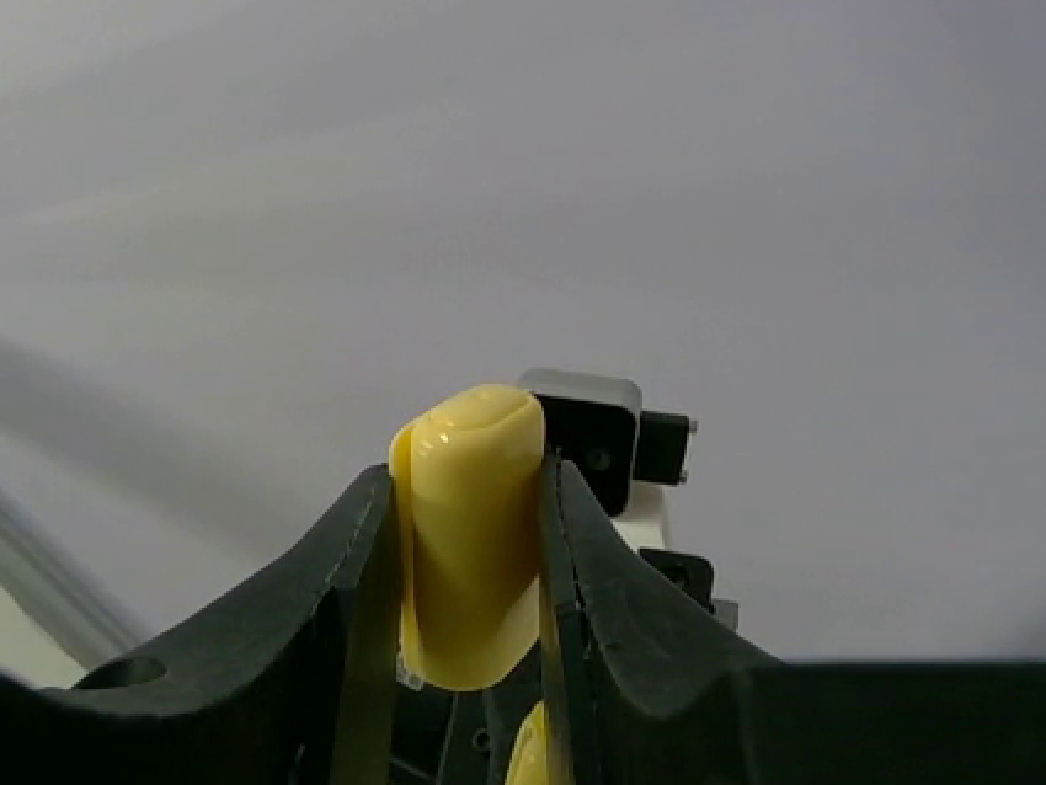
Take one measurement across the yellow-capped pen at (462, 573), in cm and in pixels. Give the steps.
True size: about 4.2 cm
Endpoints: (458, 690), (469, 390)
Apparent size = sqrt((469 - 458)^2 + (690 - 390)^2) = 300 px
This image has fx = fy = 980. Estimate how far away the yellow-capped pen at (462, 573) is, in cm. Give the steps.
Distance = focal length * true size / apparent size = 980 * 4.2 / 300 = 13.7 cm
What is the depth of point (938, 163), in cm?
59.7
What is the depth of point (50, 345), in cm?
75.1
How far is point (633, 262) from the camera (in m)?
0.65
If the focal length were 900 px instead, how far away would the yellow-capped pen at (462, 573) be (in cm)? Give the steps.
Distance = focal length * true size / apparent size = 900 * 4.2 / 300 = 12.6 cm
